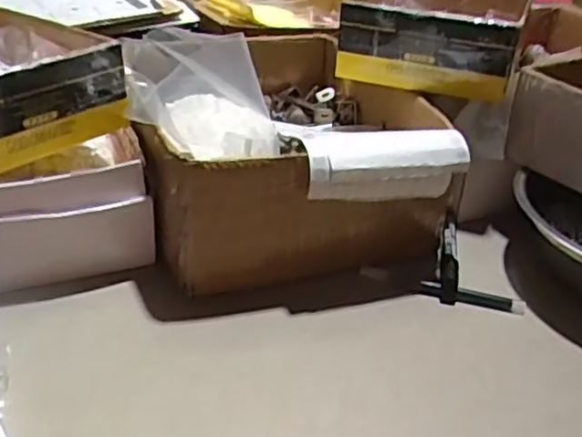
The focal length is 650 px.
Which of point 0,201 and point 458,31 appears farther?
point 458,31

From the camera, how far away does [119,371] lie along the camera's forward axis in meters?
0.454

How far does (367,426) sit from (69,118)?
345 mm

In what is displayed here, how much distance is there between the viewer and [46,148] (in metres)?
0.537

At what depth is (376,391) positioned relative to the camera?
459mm

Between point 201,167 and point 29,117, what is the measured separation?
144mm

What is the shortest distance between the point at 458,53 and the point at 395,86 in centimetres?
7.1

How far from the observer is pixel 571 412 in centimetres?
45.3

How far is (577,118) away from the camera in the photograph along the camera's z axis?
0.591m

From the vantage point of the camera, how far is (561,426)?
44.1 centimetres

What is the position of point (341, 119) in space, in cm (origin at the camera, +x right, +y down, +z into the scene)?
(6.1, -11.8, 77.3)

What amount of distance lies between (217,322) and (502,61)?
37.7 centimetres

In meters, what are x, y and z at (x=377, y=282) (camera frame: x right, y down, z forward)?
(0.081, 0.060, 0.605)

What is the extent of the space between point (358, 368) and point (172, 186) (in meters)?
0.200

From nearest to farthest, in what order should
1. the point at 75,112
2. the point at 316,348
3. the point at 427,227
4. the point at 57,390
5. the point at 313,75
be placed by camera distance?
1. the point at 57,390
2. the point at 316,348
3. the point at 75,112
4. the point at 427,227
5. the point at 313,75

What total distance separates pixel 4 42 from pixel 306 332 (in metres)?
0.430

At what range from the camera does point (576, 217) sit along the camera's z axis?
63.1 centimetres

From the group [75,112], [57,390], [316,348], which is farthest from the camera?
[75,112]

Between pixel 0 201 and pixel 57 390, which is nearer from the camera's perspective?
pixel 57 390

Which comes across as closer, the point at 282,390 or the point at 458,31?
the point at 282,390

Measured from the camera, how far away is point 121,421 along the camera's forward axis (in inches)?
16.39

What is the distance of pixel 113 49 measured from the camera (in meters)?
0.554

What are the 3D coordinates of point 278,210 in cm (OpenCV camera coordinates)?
(-1.0, -0.7, 51.7)
